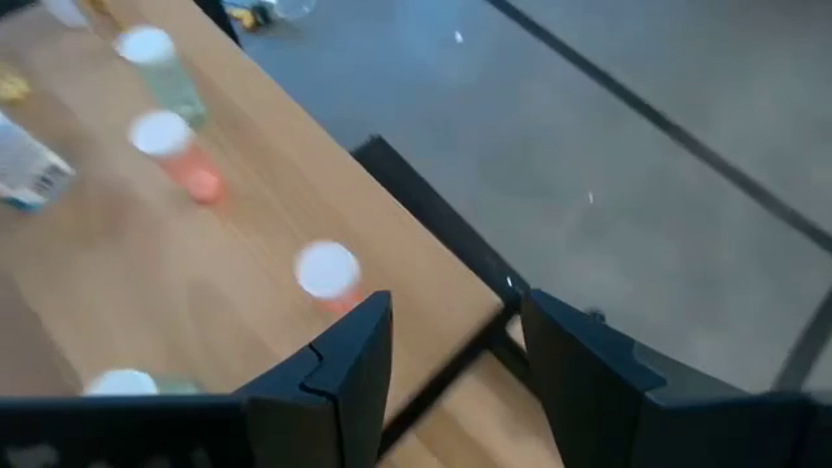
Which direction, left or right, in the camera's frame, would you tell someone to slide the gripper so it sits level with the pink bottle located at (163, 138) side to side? Left.
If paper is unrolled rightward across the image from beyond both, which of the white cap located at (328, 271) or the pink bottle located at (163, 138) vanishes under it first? The pink bottle.
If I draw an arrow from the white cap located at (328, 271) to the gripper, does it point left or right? Right.
